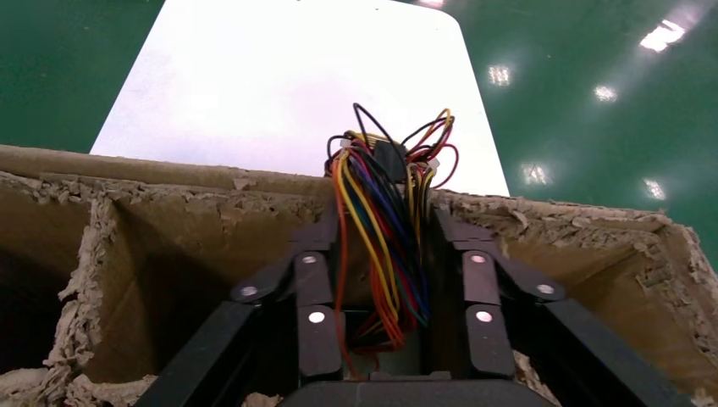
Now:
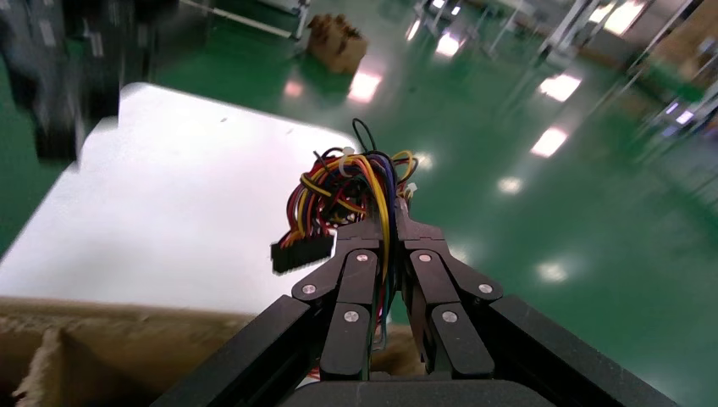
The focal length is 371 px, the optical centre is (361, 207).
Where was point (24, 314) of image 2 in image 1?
[63, 175]
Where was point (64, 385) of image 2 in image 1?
[140, 285]
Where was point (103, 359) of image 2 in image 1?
[187, 253]
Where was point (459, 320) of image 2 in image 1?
on the gripper
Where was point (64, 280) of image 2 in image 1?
hidden
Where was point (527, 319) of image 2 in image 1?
on the gripper
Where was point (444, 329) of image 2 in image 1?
on the gripper
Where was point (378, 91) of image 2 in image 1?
out of view
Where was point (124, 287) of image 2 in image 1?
hidden
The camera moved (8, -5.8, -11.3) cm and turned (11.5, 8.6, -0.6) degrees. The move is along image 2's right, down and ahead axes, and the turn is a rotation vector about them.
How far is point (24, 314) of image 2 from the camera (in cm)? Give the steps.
Match in image 1: (63, 175)
Lens distortion: small
With the camera's turn undone = (63, 175) rotated by (-11.5, -8.6, 0.6) degrees = (-43, 247)
Parallax in x = -43 - 24 = -67 px
Pixels from centre = -43 - 361 = -404 px
Depth = (focal length * move right - pixels from centre * move ahead) / parallax = (371 * 8 - (-404) * (-11.3)) / (-67) = (2968 - 4565.2) / (-67) = -1597.2 / (-67) = 23.8 cm
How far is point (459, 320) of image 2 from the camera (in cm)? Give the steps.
Match in image 1: it moves with the camera, so can't triangulate
Depth: about 8.8 cm
